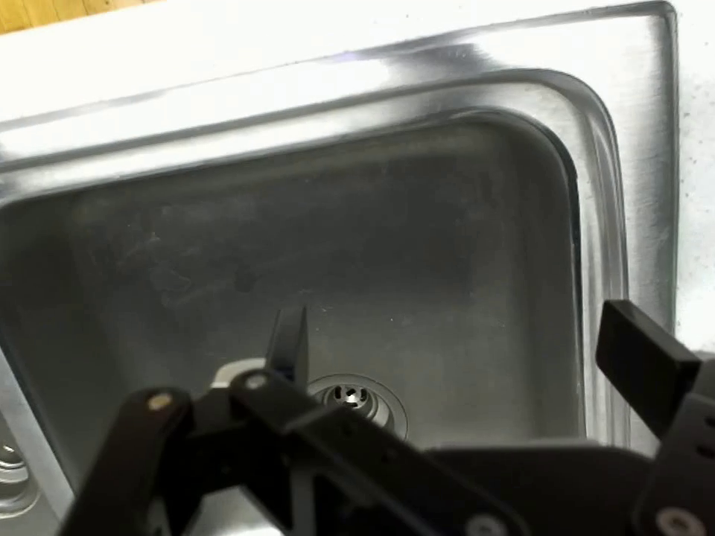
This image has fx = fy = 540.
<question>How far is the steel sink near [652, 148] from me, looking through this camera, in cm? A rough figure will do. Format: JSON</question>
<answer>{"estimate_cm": 28}</answer>
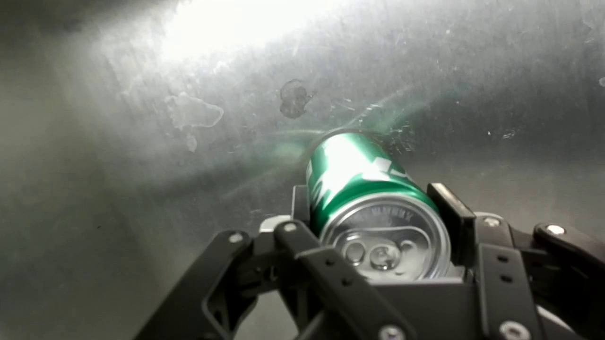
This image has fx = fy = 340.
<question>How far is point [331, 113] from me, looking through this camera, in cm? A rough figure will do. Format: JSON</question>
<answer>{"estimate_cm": 22}</answer>
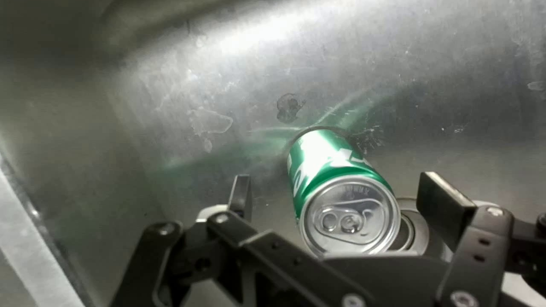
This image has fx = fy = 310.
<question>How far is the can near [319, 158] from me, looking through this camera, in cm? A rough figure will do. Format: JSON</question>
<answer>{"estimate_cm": 19}</answer>
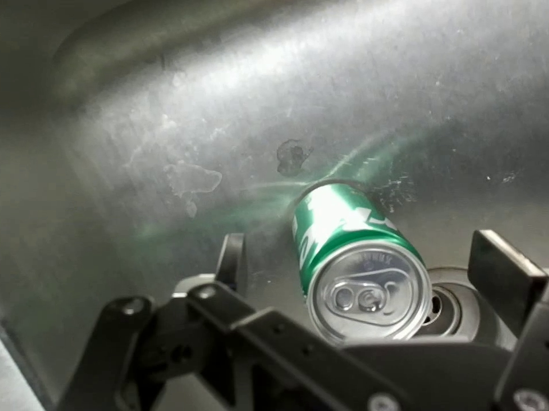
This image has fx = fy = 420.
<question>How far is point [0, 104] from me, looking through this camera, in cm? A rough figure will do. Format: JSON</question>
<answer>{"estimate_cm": 19}</answer>
